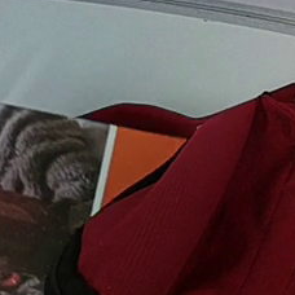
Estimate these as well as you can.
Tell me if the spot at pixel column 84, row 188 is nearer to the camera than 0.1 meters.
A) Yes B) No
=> B
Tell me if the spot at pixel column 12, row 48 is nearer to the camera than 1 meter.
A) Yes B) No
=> A
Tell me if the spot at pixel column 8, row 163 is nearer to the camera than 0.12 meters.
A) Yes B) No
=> B
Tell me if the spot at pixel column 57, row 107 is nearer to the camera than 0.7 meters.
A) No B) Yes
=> B
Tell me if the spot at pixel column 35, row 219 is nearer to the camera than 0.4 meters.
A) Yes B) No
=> A
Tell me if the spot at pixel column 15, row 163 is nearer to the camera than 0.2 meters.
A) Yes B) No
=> B
